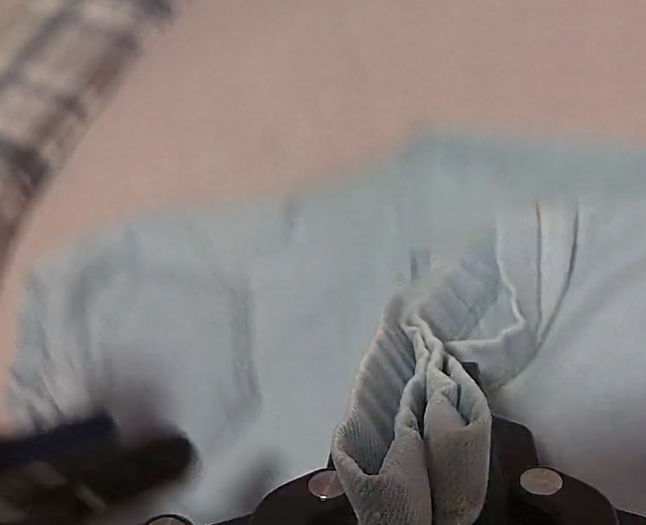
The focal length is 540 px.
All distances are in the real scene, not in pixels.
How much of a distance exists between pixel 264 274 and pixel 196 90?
253 millimetres

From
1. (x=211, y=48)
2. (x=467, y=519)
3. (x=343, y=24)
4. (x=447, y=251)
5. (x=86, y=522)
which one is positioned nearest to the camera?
(x=467, y=519)

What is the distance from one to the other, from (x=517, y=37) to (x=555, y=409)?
19.5 cm

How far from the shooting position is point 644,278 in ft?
0.492

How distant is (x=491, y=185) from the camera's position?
0.205 m

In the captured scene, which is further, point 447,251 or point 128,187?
point 128,187

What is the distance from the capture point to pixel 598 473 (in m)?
0.130

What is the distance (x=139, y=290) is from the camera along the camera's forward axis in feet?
0.954

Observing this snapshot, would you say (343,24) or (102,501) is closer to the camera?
(102,501)

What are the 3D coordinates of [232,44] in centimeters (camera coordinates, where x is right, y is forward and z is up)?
(-8.8, 45.4, 19.3)

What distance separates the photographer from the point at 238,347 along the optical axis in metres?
0.238

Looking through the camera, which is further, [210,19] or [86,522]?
[210,19]

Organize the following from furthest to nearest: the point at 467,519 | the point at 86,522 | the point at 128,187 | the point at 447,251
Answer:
the point at 128,187 > the point at 447,251 > the point at 86,522 > the point at 467,519

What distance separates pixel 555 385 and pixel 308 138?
19.7 centimetres

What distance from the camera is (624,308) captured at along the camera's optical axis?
0.149m

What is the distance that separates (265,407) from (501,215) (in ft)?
0.396

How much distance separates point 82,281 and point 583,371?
280 mm

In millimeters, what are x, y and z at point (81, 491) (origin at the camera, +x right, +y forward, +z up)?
(-78, 145, -70)

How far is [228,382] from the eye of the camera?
23.1 cm

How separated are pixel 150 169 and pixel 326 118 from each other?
171mm

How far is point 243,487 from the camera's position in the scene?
19.9 centimetres

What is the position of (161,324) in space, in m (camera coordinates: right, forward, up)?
(-0.085, 0.272, -0.032)

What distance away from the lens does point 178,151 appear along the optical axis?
15.36 inches
